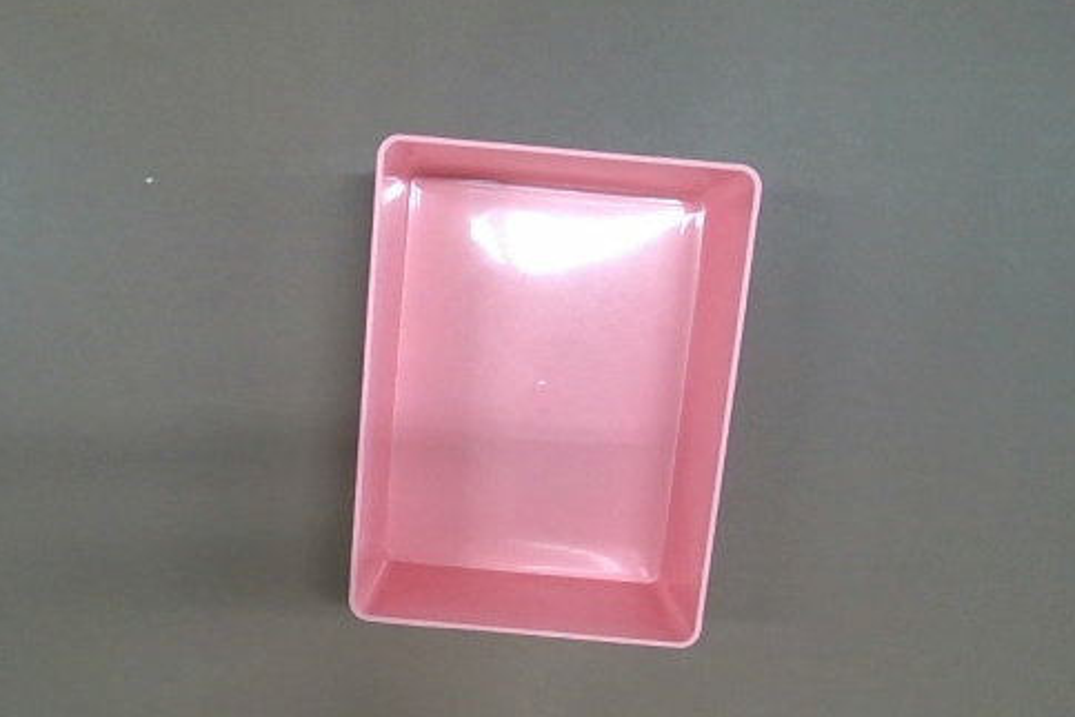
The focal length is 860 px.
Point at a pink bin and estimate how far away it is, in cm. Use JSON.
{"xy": [556, 309], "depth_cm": 64.4}
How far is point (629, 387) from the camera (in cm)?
65.4
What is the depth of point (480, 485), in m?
0.671
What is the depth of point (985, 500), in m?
0.662
